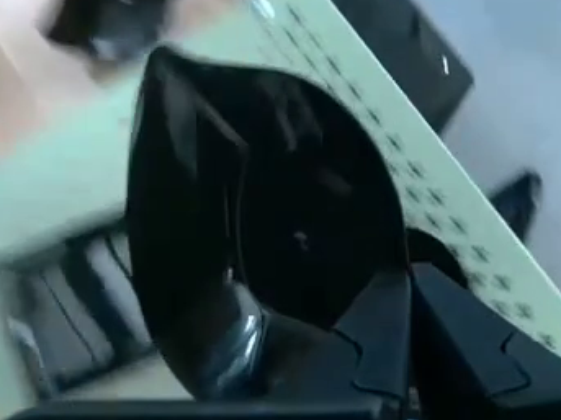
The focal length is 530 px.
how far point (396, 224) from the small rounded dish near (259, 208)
0.034 metres
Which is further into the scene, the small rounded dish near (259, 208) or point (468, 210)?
Point (468, 210)
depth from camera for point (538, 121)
1.241 metres
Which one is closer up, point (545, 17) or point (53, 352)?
Point (53, 352)
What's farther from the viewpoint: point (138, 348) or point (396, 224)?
Point (138, 348)
